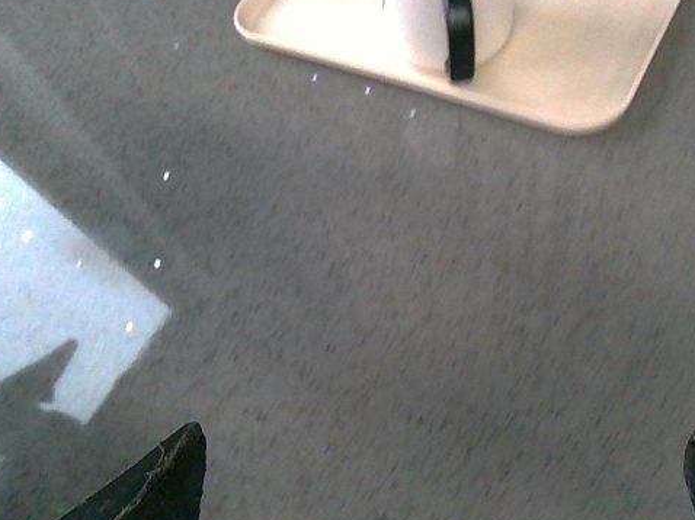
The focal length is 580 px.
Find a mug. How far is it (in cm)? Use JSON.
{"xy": [448, 7], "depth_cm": 32.5}
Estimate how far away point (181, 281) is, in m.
0.349
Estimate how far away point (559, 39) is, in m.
0.403
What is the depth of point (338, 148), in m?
0.382
